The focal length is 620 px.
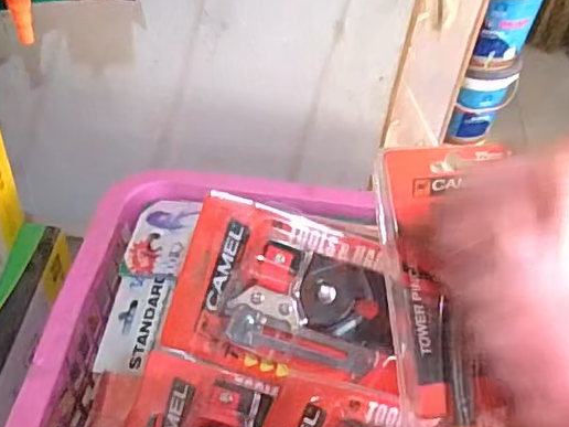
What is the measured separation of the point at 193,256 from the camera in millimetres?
387

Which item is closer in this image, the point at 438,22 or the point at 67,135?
the point at 67,135

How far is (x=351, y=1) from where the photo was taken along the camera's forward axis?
21.04 inches

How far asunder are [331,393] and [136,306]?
0.171 metres

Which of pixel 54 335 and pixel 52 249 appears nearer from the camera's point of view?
pixel 54 335

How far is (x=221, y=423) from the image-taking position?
0.350m

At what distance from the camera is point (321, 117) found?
2.032 ft

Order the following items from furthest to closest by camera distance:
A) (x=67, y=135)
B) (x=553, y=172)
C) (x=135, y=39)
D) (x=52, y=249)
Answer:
(x=67, y=135) → (x=135, y=39) → (x=52, y=249) → (x=553, y=172)

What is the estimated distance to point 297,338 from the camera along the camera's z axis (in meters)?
0.389

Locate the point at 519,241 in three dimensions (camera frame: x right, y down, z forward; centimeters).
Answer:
(9.4, 1.1, 25.5)

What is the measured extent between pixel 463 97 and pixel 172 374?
2.371 meters

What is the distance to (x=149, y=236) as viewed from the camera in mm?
488

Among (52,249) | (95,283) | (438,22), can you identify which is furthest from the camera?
(438,22)

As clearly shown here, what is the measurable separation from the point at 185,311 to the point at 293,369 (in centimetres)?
7.8

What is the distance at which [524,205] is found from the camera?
0.828ft

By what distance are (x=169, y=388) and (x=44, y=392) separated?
77mm

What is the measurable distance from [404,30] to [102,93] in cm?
30.2

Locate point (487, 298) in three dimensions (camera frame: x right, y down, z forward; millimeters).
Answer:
(83, 35, 259)

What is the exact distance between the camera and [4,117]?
66.4cm

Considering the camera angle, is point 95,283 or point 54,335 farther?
point 95,283

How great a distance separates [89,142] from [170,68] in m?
0.129

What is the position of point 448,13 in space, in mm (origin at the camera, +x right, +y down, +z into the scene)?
(187, -229, 730)

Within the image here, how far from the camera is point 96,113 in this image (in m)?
0.636
